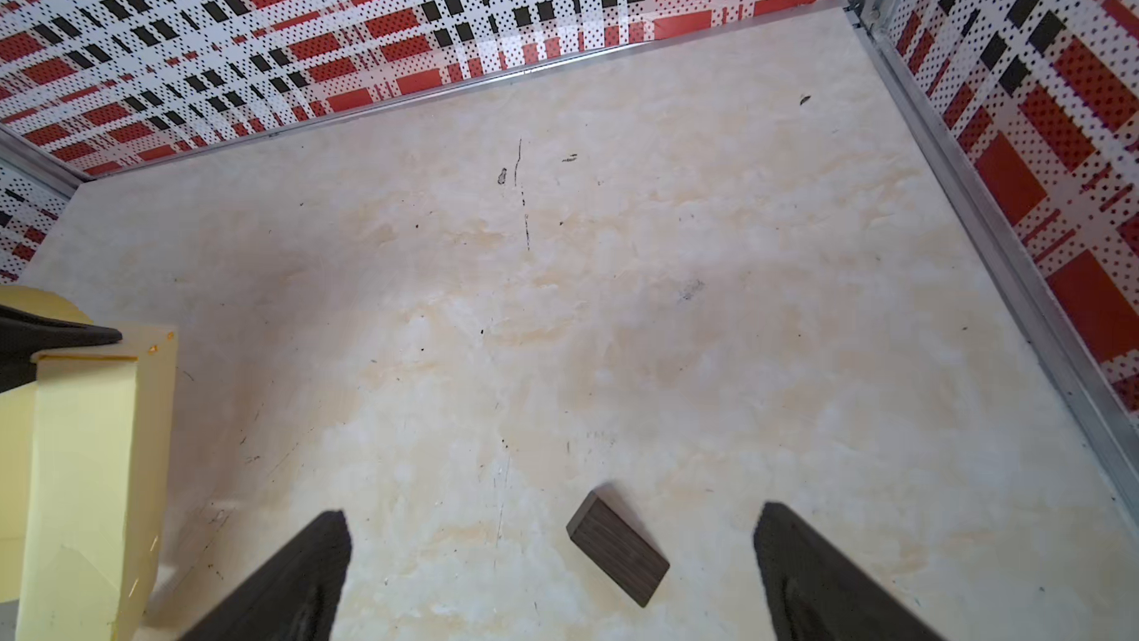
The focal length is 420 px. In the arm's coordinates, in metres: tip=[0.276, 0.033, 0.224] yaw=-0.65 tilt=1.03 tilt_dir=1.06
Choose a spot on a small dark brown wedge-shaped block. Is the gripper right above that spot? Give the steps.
Small dark brown wedge-shaped block: pixel (603, 536)
Going straight down, the gripper lands at: (616, 558)
Gap right in the image ≈ -0.007 m
Gap up in the image ≈ 0.011 m
Image right, in the arm's axes = (cos(yaw), sin(yaw)) = (cos(-0.65), sin(-0.65)) = (0.796, -0.605)
Image up, in the arm's axes = (-sin(yaw), cos(yaw)) = (0.605, 0.796)
Move = gap right * image right + gap up * image up = -0.007 * (0.796, -0.605) + 0.011 * (0.605, 0.796) = (0.001, 0.013) m
Goal = tip + move = (0.276, 0.033) + (0.001, 0.013) = (0.277, 0.046) m
Distance to move = sqrt(0.001^2 + 0.013^2) = 0.013 m
Lined up (within 0.02 m)? 0.013 < 0.02, so yes
